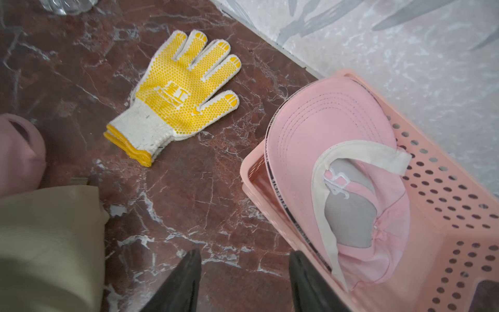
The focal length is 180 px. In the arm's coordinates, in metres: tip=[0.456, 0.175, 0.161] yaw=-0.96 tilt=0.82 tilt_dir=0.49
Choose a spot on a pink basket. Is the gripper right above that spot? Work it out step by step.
Pink basket: at (449, 259)
Spot straight below the gripper: (229, 238)
Offset right in the picture ≈ 0.305 m
Offset up in the picture ≈ -0.023 m
Picture right, in the arm's axes = (cos(yaw), sin(yaw)) = (cos(-0.96), sin(-0.96)) = (0.574, -0.819)
Picture up, in the arm's axes = (-sin(yaw), cos(yaw)) = (0.819, 0.574)
Move = offset right × picture right + offset up × picture up = 0.305 × (0.574, -0.819) + (-0.023) × (0.819, 0.574) = (0.156, -0.263) m
Target = tip + move = (0.456, 0.175) + (0.156, -0.263) = (0.612, -0.088) m
Length of the move = √(0.156² + (-0.263)²) = 0.306 m
Lined up (within 0.02 m)? 0.306 ≥ 0.02, so no
